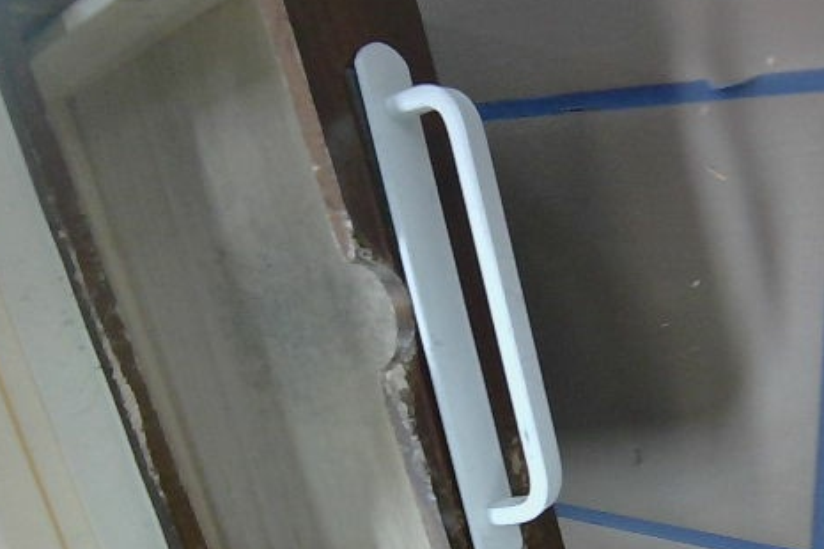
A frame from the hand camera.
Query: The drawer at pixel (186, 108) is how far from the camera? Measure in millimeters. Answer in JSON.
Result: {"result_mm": 377}
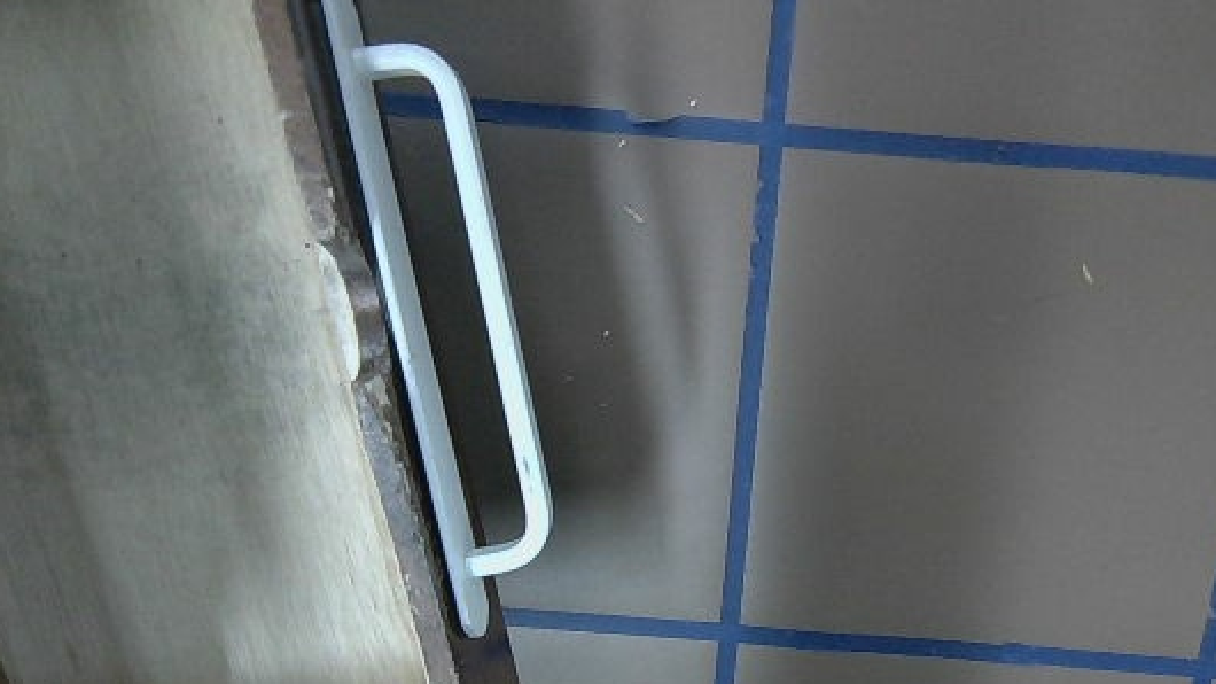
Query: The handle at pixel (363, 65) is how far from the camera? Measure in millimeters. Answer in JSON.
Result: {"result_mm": 313}
